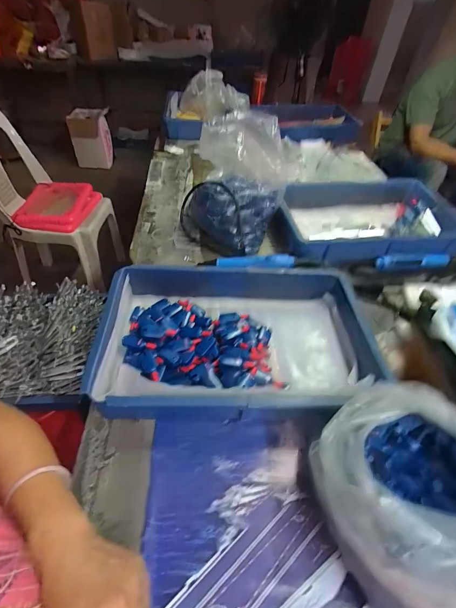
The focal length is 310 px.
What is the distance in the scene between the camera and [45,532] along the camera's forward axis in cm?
26.7

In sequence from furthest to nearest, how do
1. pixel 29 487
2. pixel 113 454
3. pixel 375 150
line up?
pixel 375 150 > pixel 113 454 > pixel 29 487

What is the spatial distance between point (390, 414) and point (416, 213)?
686 mm

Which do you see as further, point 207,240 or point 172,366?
point 207,240

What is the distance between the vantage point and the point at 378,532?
26.6 cm

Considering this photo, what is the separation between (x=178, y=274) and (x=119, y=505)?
0.38 metres

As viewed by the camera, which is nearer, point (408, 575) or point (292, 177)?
point (408, 575)

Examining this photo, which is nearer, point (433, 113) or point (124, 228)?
point (124, 228)

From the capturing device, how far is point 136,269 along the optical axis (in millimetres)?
576

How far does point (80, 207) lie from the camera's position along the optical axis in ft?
4.48

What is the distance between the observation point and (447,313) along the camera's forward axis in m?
0.43

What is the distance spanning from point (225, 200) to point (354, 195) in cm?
40.1

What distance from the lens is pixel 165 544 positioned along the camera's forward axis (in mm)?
345

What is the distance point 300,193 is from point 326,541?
0.79m

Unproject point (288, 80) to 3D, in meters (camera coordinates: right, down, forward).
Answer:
(0.408, -1.532, 2.261)

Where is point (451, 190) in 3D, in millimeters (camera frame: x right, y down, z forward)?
(1117, -563, 1668)

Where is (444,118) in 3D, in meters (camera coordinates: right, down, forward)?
(1.087, -0.932, 1.693)

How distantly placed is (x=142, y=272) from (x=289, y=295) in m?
0.29

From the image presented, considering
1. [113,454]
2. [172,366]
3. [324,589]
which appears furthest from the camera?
[172,366]

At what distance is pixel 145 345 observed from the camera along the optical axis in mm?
505

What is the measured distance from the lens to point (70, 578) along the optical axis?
0.24m

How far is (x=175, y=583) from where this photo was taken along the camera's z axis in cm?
32.2

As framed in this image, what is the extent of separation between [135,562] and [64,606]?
0.199 ft
